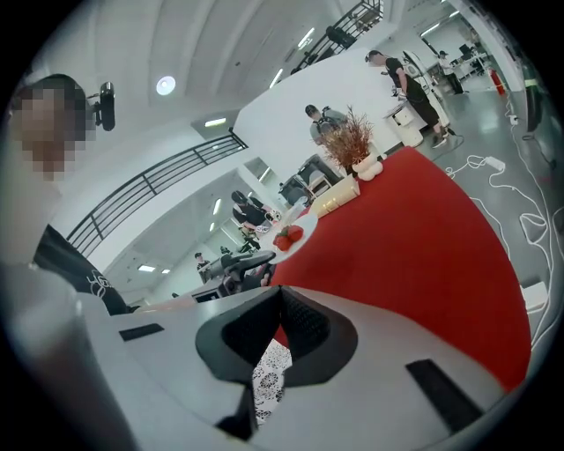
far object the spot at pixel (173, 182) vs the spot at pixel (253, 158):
the spot at pixel (253, 158)
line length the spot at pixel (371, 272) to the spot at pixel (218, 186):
13.8 feet
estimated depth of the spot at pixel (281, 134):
10.2 feet
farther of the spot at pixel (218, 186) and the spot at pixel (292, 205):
the spot at pixel (218, 186)
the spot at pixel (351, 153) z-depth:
1.3 feet
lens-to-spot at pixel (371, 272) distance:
0.6 feet
